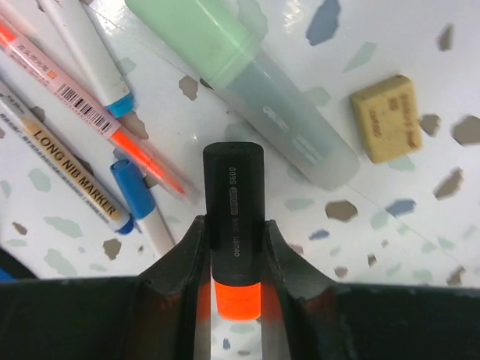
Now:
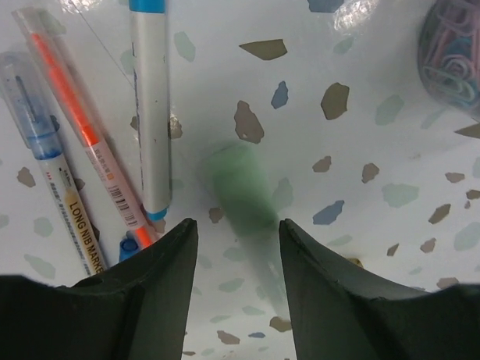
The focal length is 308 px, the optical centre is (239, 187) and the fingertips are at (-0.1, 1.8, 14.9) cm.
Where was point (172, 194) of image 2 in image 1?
[127, 79]
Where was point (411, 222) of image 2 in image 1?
out of view
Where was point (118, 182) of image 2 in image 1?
[64, 79]
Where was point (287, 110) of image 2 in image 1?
out of view
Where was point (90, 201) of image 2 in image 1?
[61, 129]
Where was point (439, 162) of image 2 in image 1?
out of view
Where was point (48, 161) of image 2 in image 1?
out of view
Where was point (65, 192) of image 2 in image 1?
[21, 121]
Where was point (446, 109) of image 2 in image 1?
out of view
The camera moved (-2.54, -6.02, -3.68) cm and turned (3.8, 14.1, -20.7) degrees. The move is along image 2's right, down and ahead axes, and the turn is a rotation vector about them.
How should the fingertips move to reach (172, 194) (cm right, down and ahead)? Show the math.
Match in image 1: (127, 79)
Lens distortion: small
Corrected for the turn = (127, 79) rotated by (-3.8, -14.1, 20.7) degrees = (86, 41)
Parallax in y = 41 - 194 = -153 px
Pixels from centre = 41 - 187 = -146 px
Depth = (focal length * move down - pixels from centre * move ahead) / parallax = (308 * (-6.02) - (-146) * (-3.68)) / (-153) = (-1854.16 - 537.28) / (-153) = -2391.44 / (-153) = 15.6 cm
Right of the camera = (x - centre x) * depth / focal length = (172 - 239) * 15.6 / 308 = -3.4 cm
Down from the camera = (y - centre y) * depth / focal length = (194 - 187) * 15.6 / 308 = 0.4 cm
From the fingertips = (right, down, depth) - fingertips = (-3.4, 0.4, 15.6) - (-0.1, 1.8, 14.9) = (-3.3, -1.4, 0.7) cm
Would the fingertips close on that exact spot? no
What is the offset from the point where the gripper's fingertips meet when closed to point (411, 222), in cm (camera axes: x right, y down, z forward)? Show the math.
Match in image 1: out of view, so can't triangulate
Depth ≈ 16.8 cm
Right of the camera = (x - centre x) * depth / focal length = (411 - 239) * 16.8 / 308 = 9.4 cm
Down from the camera = (y - centre y) * depth / focal length = (222 - 187) * 16.8 / 308 = 1.9 cm
From the fingertips = (right, down, depth) - fingertips = (9.4, 1.9, 16.8) - (-0.1, 1.8, 14.9) = (9.5, 0.1, 1.9) cm
Would the fingertips close on that exact spot? no
